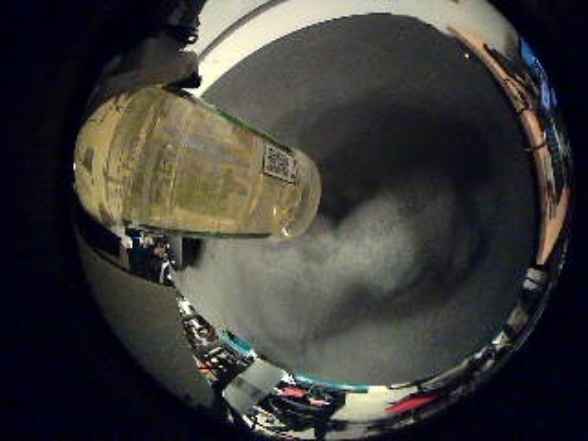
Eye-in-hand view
| point (318, 243) camera range | 16 cm |
| larger camera distance point (316, 96) or point (388, 239) | Point (316, 96) |
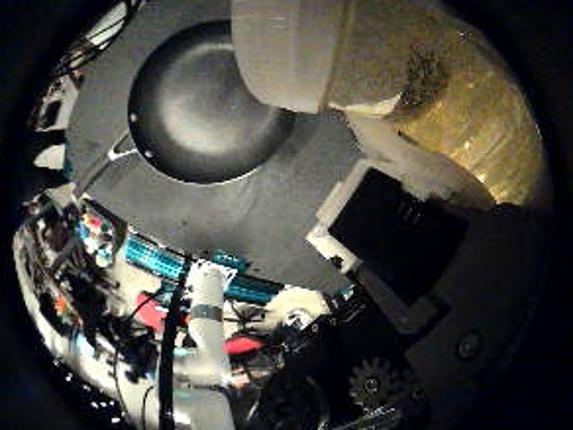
| point (189, 169) camera range | 22 cm |
| larger camera distance point (250, 216) or point (293, 134) | Point (250, 216) |
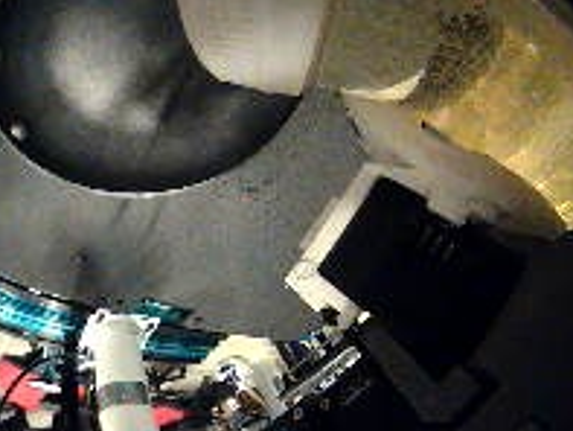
| point (117, 260) camera range | 21 cm |
| larger camera distance point (120, 187) or point (228, 135) | Point (228, 135) |
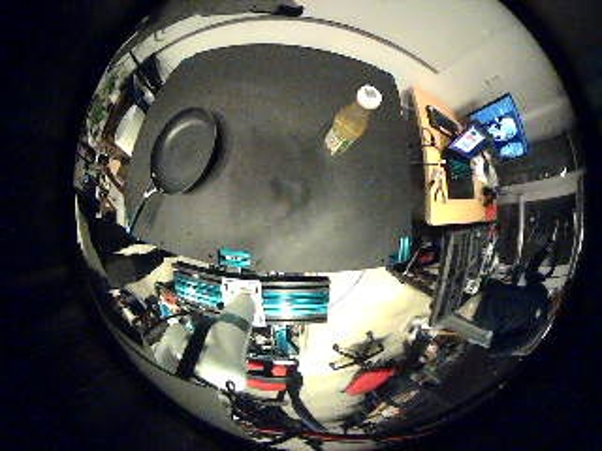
| point (427, 113) camera range | 60 cm |
| larger camera distance point (407, 93) or point (446, 280) | Point (407, 93) |
